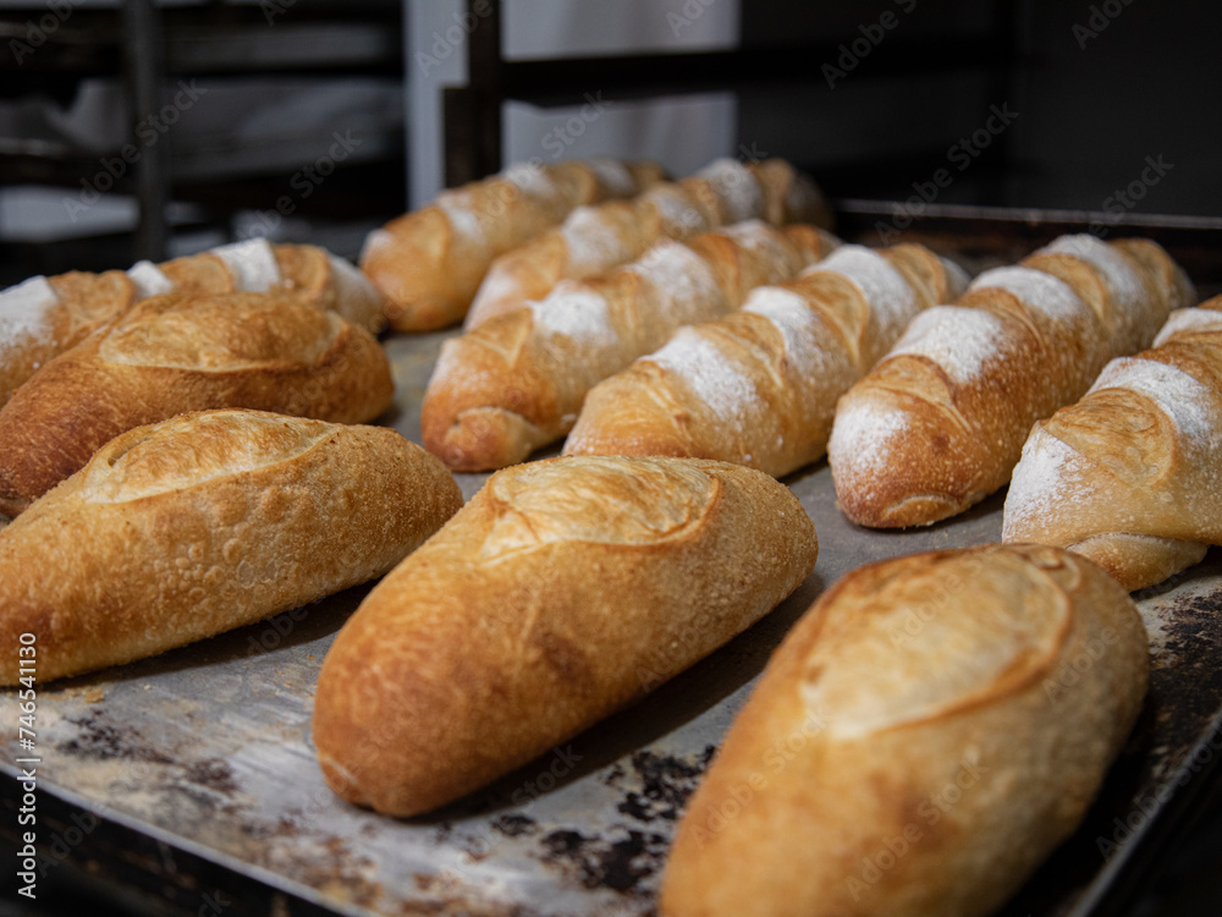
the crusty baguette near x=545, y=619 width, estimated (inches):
3.2
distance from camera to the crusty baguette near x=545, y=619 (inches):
21.2
